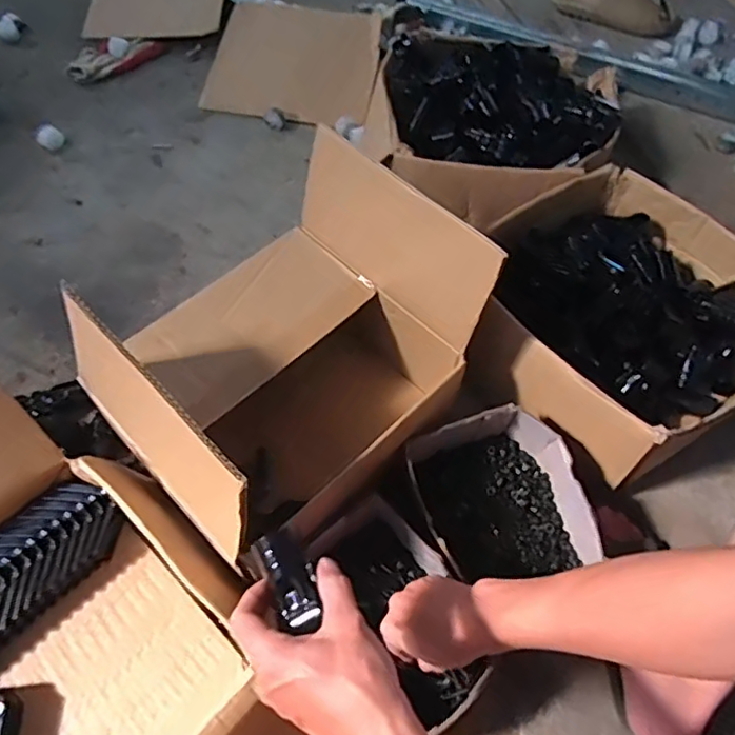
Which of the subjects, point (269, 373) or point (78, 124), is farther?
point (78, 124)

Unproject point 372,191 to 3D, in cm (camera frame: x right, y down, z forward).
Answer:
(0.5, -17.6, 63.2)

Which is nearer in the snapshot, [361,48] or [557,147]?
[557,147]

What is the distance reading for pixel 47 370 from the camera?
825mm

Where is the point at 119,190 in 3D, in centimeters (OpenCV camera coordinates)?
(-39.0, -27.9, 99.8)

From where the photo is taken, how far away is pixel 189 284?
909mm

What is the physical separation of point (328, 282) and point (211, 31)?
0.702m

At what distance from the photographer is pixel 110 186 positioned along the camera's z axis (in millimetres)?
1001

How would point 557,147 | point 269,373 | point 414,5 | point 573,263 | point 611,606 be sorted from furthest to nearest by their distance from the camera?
1. point 414,5
2. point 557,147
3. point 573,263
4. point 269,373
5. point 611,606

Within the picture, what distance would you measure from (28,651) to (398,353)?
49.1 centimetres

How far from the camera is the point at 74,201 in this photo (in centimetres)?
98.3

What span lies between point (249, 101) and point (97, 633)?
34.14 inches

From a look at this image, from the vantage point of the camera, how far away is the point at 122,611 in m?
0.601

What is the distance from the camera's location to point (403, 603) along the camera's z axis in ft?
1.855

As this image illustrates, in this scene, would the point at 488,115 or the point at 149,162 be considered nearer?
the point at 488,115

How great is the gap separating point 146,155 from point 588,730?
1.001 metres

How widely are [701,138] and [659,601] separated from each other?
94.8 cm

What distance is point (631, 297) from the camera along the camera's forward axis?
76.2 cm

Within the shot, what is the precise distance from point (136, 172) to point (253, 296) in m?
0.440

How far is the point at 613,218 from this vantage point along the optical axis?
34.10 inches

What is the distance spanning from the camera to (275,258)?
756mm

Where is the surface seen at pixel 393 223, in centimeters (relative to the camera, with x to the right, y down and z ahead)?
(2.6, -14.4, 63.4)

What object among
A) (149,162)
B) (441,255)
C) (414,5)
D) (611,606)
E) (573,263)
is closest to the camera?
(611,606)
